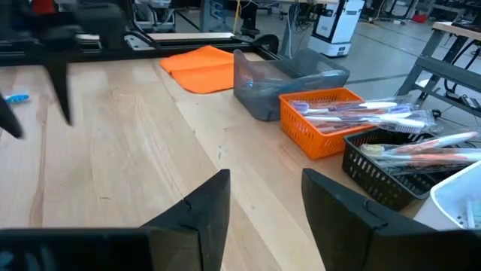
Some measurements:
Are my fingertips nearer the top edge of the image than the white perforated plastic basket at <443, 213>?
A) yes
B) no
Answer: A
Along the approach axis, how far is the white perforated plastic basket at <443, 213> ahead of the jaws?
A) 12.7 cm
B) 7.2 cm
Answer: B
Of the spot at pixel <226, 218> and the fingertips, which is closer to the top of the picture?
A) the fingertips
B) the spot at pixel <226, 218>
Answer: A
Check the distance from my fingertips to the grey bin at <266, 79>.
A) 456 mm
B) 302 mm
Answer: B
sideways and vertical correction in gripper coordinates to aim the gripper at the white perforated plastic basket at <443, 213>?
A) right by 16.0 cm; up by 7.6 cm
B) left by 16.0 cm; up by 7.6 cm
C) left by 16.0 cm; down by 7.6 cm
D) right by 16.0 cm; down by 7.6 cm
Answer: D
